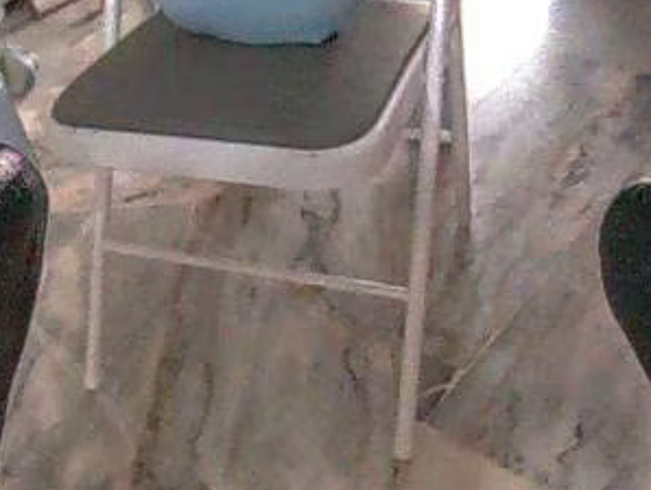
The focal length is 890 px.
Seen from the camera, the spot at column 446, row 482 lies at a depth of 101.2cm.
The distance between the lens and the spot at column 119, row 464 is 106.2cm.
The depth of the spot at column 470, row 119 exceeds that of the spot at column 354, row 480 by 48.8cm.
